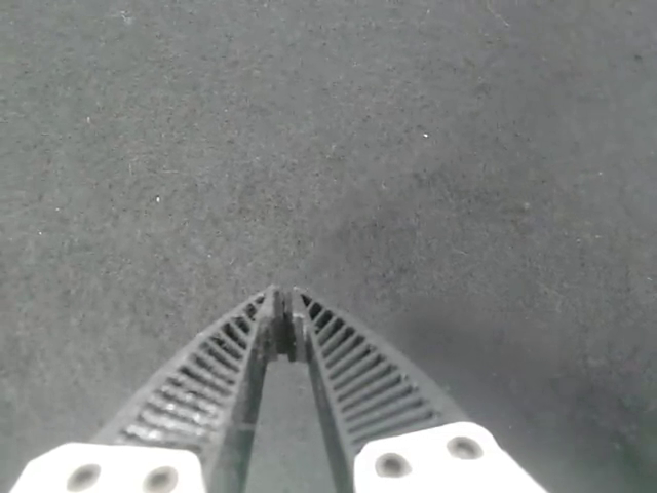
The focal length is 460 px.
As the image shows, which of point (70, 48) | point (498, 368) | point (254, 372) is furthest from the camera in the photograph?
point (70, 48)

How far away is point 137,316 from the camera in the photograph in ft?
0.567

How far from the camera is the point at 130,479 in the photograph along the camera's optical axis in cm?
7.1

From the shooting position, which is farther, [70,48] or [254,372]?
[70,48]

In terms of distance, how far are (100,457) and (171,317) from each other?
10.0 cm

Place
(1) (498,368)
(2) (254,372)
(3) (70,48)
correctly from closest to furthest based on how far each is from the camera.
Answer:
(2) (254,372), (1) (498,368), (3) (70,48)

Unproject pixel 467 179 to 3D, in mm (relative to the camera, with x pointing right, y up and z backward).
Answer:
(54, 23, -175)

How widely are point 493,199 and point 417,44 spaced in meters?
0.071

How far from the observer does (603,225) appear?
0.168 metres

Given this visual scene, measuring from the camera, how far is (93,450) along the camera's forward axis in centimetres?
7.5

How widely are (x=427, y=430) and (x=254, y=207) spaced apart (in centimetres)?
11.7

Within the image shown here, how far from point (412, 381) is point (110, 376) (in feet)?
0.403

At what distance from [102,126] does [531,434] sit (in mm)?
197

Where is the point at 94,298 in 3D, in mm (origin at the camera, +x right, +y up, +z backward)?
(-85, -22, -175)

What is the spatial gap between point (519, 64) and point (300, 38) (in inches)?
3.50

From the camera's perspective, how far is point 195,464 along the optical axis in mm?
73

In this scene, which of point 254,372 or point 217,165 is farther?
point 217,165

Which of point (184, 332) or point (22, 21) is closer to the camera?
point (184, 332)

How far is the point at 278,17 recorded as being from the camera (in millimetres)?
198

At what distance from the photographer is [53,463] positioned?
0.239 ft

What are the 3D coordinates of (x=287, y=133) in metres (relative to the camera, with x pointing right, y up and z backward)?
(-0.014, 0.042, -0.185)

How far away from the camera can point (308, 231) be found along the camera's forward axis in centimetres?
17.5

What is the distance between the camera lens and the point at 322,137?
7.24 inches
